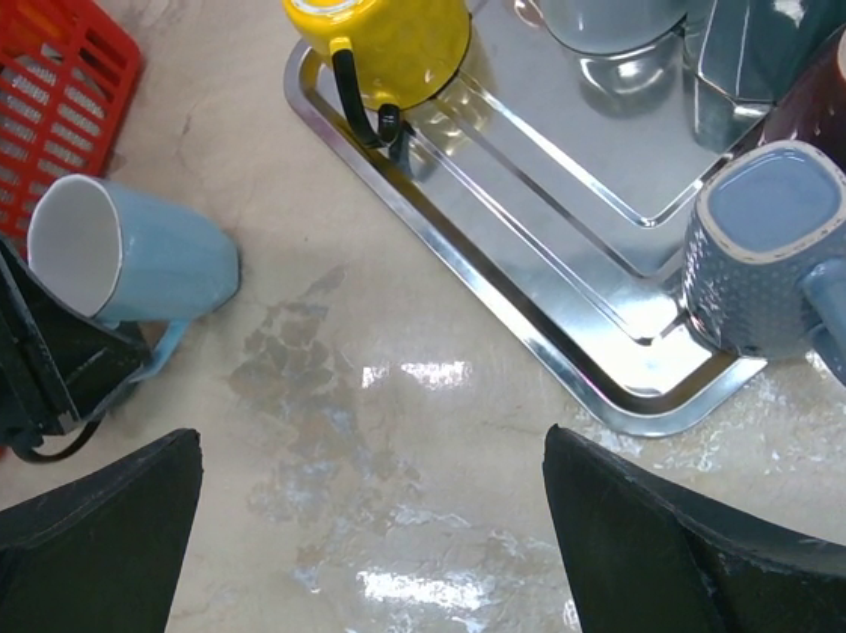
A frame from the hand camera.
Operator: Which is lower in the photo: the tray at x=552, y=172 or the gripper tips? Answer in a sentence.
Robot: In the photo, the gripper tips appear lower than the tray at x=552, y=172.
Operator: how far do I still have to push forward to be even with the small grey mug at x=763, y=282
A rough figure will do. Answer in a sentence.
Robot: Moving straight along its axis, the tool tip reaches the level of the small grey mug at x=763, y=282 after 8 cm.
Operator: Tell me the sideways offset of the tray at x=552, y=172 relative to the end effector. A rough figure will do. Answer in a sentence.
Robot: The TCP must translate sideways to align with the tray at x=552, y=172, by 10 cm right.
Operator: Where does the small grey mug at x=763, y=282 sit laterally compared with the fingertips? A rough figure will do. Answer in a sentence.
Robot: For the fingers to line up with the small grey mug at x=763, y=282, the hand should shift 14 cm right.
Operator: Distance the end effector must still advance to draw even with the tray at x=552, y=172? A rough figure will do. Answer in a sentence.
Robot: Only counting the approach direction, the tray at x=552, y=172 is forward of the fingertip plane by 22 cm.
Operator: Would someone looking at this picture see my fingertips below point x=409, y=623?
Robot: No.
